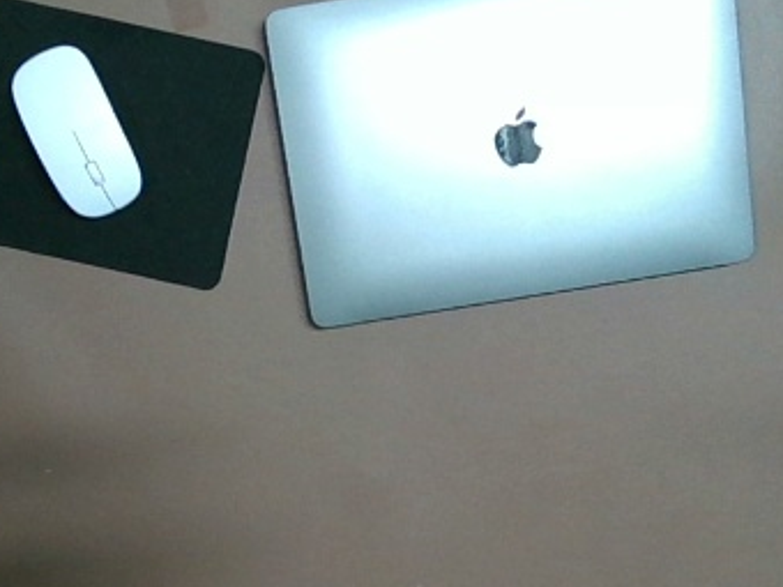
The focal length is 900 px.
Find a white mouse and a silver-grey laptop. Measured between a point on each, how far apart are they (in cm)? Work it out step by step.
White mouse: pixel (79, 139), depth ≈ 57.8 cm
Silver-grey laptop: pixel (514, 134), depth ≈ 58.9 cm
Gap across the image ≈ 28.5 cm
Depth gap = 58.9 - 57.8 = 1.1 cm
Distance = √(gap across the image² + depth gap²) = √(28.5² + 1.1²) = 28.5 cm
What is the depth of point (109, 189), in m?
0.588
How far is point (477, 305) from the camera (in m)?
0.612
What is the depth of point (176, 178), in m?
0.603
